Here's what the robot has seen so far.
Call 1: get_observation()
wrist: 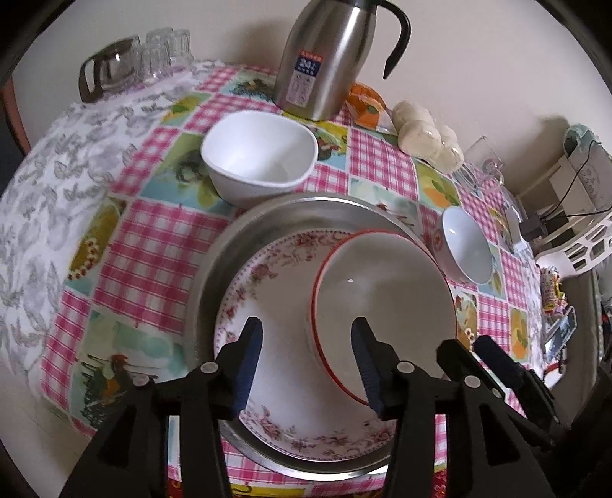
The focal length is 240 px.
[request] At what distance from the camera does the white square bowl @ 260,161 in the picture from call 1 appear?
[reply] approximately 26 cm
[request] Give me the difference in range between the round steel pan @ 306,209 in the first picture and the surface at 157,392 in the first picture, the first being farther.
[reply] approximately 13 cm
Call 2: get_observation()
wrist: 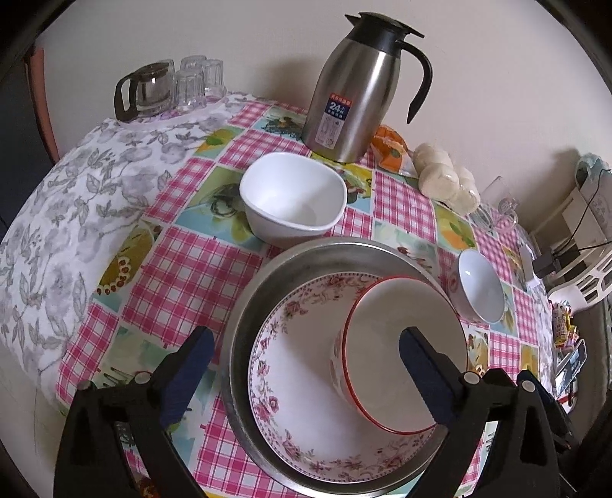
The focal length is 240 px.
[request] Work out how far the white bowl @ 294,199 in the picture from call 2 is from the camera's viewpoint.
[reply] approximately 30 cm
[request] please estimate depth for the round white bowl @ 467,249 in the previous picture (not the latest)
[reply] approximately 29 cm
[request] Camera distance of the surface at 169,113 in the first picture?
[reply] approximately 26 cm
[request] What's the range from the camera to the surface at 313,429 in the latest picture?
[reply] approximately 15 cm
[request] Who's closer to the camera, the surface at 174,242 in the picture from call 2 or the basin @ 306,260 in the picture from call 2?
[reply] the basin @ 306,260 in the picture from call 2
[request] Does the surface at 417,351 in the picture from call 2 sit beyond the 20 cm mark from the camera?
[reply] no
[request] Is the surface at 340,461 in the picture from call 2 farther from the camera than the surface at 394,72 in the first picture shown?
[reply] no
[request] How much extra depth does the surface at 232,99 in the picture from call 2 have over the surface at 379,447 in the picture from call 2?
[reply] approximately 28 cm
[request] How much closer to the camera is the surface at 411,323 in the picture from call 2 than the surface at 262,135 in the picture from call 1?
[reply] 6 cm
